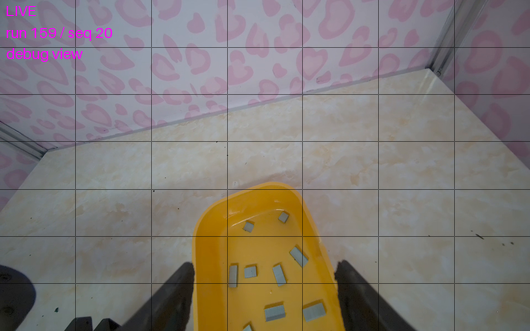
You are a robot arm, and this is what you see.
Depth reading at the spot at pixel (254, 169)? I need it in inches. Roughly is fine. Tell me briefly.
About 15 inches.

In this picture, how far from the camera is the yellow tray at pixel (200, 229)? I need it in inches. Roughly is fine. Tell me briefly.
Maybe 11 inches.

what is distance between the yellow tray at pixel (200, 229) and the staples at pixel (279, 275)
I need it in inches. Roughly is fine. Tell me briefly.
Close to 5 inches.

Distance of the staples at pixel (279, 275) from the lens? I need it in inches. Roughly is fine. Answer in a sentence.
It's about 10 inches away.

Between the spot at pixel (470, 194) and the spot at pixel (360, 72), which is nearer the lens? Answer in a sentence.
The nearer one is the spot at pixel (470, 194).

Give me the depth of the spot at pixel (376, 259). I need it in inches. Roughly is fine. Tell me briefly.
Approximately 10 inches.

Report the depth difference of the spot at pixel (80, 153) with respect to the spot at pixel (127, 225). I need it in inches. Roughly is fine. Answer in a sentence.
The spot at pixel (80, 153) is 7 inches farther back.

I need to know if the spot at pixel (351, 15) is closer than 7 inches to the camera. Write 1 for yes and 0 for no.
0

